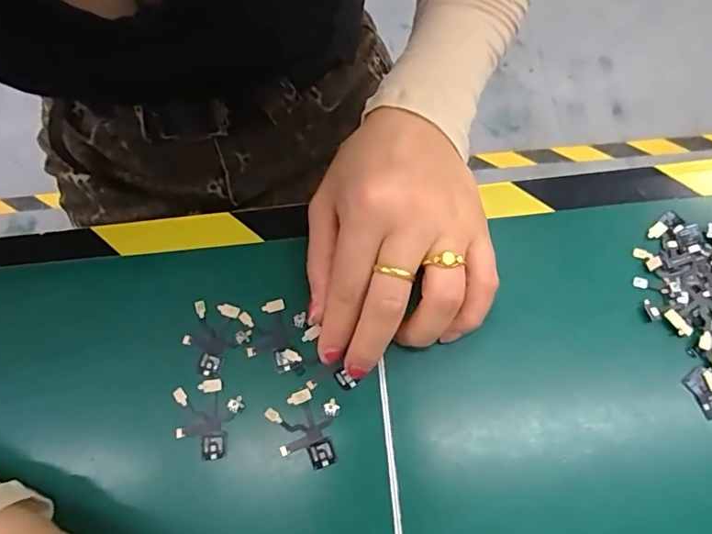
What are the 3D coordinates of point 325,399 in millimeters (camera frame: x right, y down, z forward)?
(-14, 62, 240)

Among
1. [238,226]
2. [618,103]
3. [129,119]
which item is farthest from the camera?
[618,103]

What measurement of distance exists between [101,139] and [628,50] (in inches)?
49.74

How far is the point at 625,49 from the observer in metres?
1.23

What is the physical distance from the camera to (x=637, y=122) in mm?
1139

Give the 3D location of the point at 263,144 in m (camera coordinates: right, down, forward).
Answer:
(-0.074, -0.098, 0.416)

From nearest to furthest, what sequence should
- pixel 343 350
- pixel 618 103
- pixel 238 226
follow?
pixel 343 350 → pixel 238 226 → pixel 618 103

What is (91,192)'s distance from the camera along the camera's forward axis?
0.47m

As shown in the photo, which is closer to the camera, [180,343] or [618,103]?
[180,343]

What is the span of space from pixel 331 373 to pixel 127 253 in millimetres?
126

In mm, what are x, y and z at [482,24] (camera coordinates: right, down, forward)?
(73, -141, 296)

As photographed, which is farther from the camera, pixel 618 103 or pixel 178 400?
pixel 618 103

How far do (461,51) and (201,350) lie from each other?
21.3cm

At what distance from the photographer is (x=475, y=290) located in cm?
22.2

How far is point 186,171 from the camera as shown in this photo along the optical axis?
1.415 feet

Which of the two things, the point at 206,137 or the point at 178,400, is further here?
the point at 206,137

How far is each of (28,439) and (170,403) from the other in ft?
0.21

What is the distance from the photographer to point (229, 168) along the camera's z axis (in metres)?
0.41

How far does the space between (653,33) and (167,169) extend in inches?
51.09

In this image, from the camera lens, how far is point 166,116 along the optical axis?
1.332 feet

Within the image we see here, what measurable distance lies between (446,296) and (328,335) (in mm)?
59

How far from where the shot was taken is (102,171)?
46.1cm

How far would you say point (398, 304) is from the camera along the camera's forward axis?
0.21 meters
